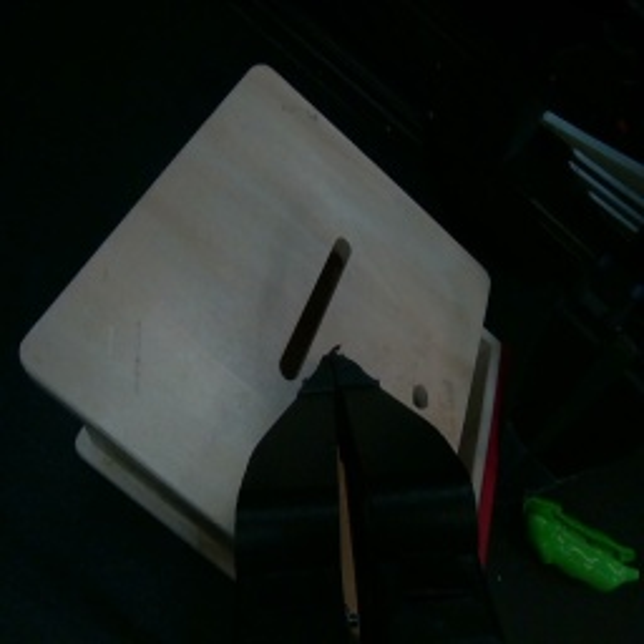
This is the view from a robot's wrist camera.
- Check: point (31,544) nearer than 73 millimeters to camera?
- No.
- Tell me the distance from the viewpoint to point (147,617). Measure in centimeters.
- 19.0 centimeters.
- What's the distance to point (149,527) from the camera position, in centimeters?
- 20.2 centimeters.
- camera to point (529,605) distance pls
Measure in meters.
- 0.280 meters.
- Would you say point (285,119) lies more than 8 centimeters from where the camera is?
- Yes.
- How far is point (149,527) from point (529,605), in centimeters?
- 26.1 centimeters.
